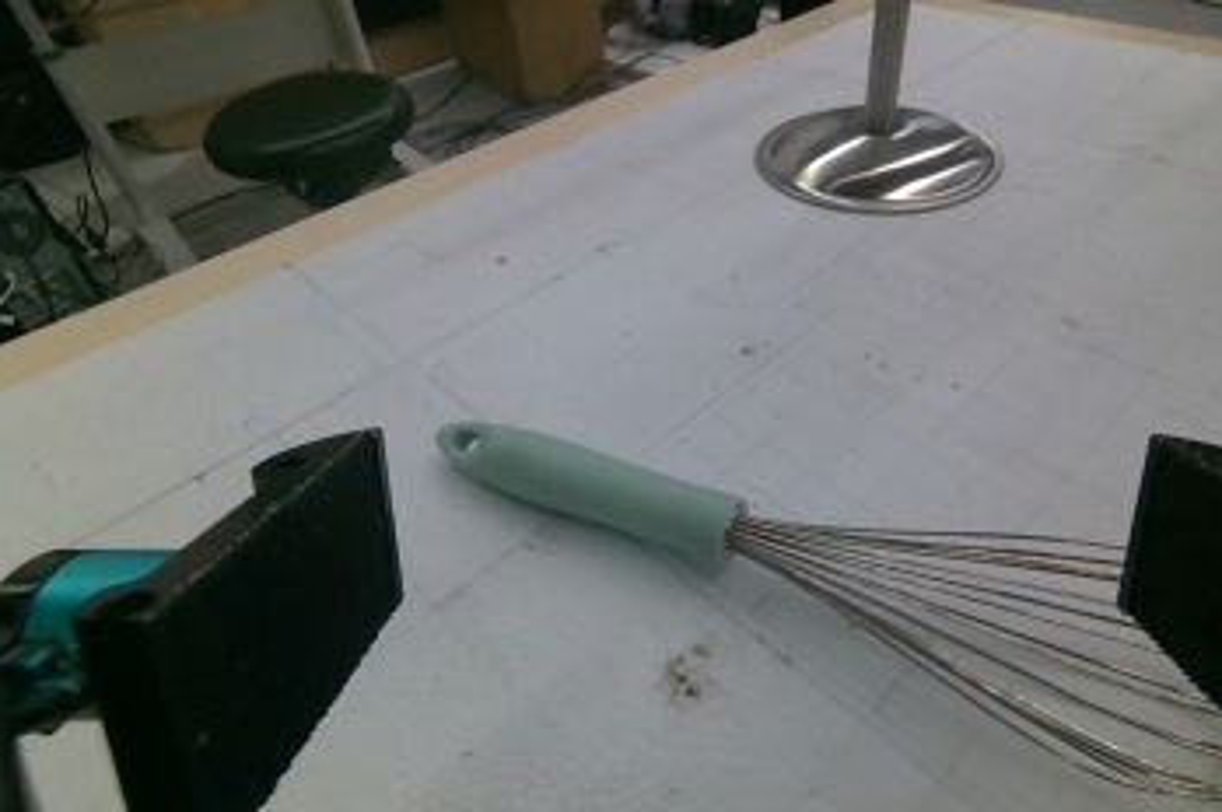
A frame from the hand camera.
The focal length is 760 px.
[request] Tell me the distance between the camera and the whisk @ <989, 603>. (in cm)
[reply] Approx. 24 centimeters
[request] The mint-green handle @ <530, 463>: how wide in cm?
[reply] Approx. 2 centimeters
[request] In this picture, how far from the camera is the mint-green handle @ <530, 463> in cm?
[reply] Approx. 27 centimeters
